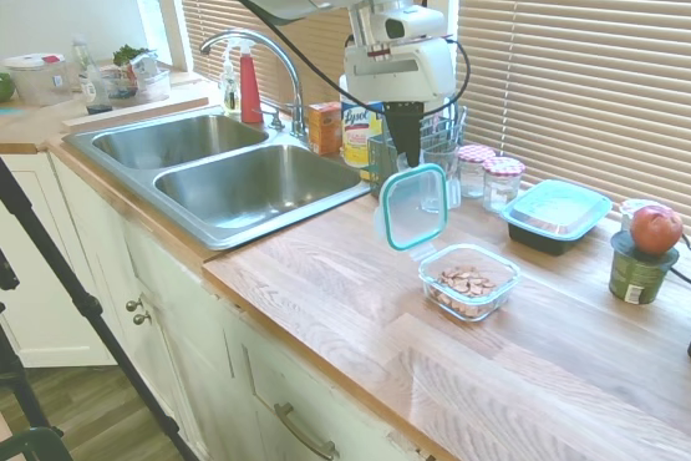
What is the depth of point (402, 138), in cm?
70.2
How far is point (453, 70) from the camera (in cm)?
60.8
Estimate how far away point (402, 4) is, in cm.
60.7
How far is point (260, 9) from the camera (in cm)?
58.5
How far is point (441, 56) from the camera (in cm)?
59.3
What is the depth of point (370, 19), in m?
0.61
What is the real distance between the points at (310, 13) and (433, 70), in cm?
16.2
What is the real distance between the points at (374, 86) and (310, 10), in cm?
14.8
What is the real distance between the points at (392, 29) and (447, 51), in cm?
7.2
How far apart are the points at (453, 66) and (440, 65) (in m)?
0.02
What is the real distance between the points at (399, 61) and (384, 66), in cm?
3.4
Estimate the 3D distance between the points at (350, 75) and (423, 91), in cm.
16.0
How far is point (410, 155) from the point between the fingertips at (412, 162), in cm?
2.2
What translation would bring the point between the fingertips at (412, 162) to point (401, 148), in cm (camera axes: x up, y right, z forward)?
1.9, -1.7, -1.0
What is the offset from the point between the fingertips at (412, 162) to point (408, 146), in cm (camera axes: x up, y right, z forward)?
2.0, -0.6, -2.6
